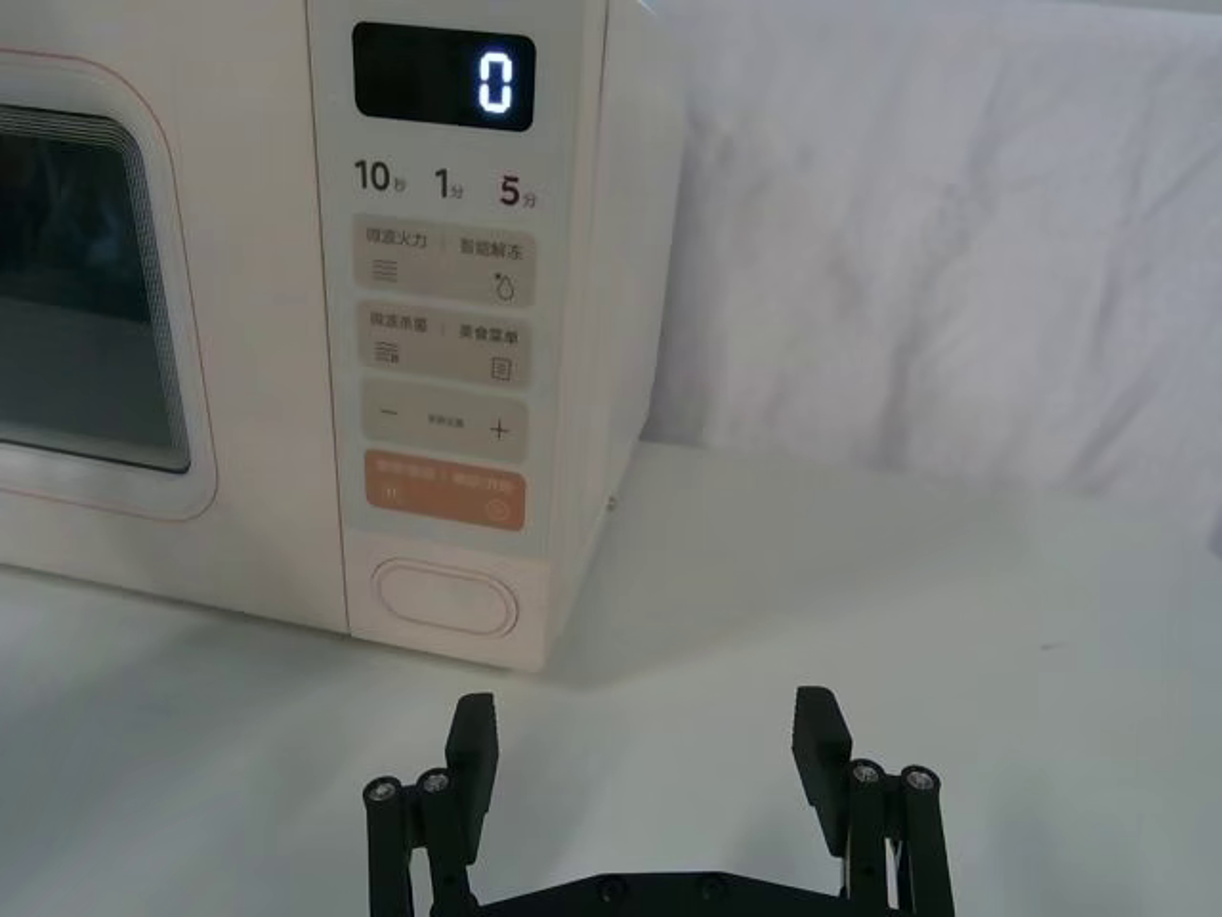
Next: overall length of the orange key. [centimetres] No need to be exact. Answer in a sentence.
The estimated length of the orange key is 6 cm.
Give an estimate of the overall length of the button. [centimetres] No need to be exact. Answer in a sentence.
The overall length of the button works out to 6 cm.
